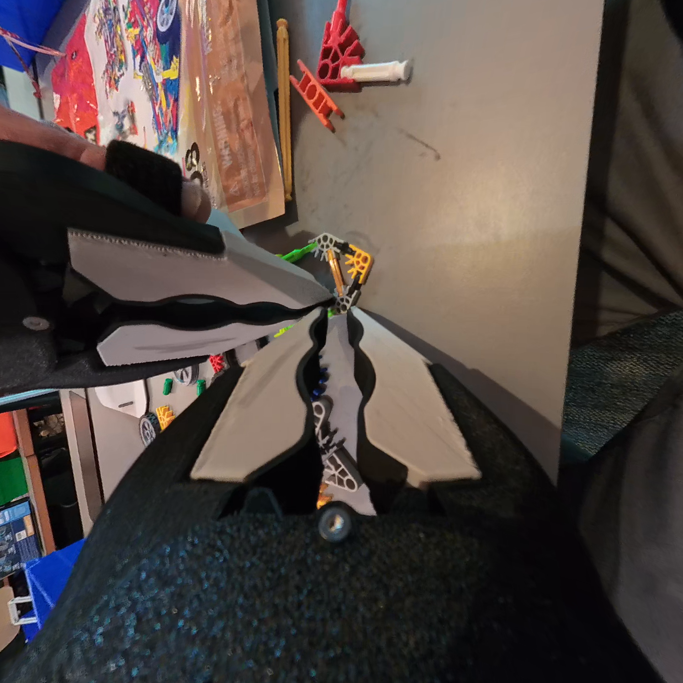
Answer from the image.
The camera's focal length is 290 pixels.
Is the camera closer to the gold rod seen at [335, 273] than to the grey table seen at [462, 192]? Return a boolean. False
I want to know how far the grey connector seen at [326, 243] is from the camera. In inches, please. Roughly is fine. Roughly 6 inches.
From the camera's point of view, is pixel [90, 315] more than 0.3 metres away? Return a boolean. False
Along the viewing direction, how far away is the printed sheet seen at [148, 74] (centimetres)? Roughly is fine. It's 22 centimetres away.
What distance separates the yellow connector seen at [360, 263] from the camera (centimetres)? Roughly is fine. The camera is 14 centimetres from the yellow connector seen at [360, 263].
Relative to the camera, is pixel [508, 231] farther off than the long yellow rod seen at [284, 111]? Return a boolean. False
